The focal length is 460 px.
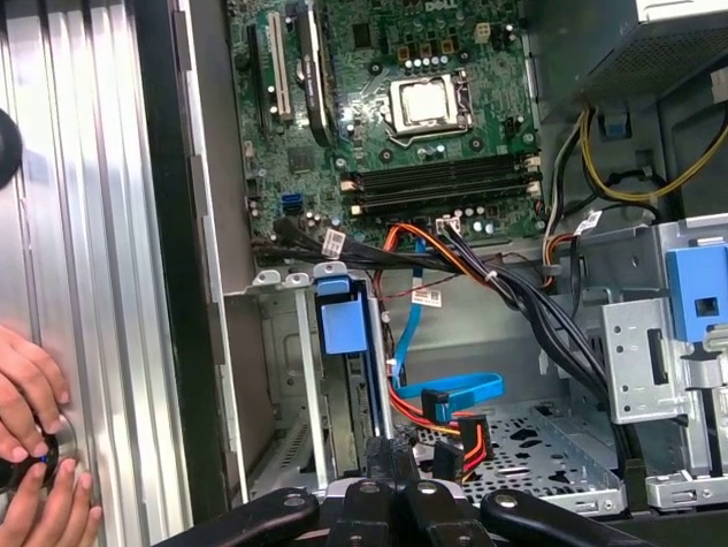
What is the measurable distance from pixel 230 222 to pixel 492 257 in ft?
0.704

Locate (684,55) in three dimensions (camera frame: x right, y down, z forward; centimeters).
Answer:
(20.0, -13.6, 28.5)

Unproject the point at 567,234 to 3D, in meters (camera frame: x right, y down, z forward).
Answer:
(0.154, -0.030, 0.346)

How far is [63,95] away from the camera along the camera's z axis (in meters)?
0.412

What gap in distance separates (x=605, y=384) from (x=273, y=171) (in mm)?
291

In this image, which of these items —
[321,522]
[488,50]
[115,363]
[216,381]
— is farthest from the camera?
[115,363]

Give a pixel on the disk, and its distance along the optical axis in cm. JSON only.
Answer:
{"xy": [340, 324], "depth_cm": 24.0}

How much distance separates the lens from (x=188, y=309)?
0.740ft

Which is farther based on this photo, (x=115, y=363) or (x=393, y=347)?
(x=115, y=363)

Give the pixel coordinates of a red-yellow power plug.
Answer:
(468, 440)

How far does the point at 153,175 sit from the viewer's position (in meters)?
0.227

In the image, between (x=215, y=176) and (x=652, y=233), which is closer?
(x=652, y=233)

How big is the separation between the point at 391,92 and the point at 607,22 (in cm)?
16.5

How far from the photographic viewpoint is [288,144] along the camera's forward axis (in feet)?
1.264

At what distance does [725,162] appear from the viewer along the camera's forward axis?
31.1 cm

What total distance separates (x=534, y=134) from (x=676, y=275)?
0.195 m

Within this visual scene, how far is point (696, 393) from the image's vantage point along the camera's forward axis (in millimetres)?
229

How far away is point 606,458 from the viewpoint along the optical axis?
0.913 feet

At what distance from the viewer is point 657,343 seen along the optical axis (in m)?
0.229
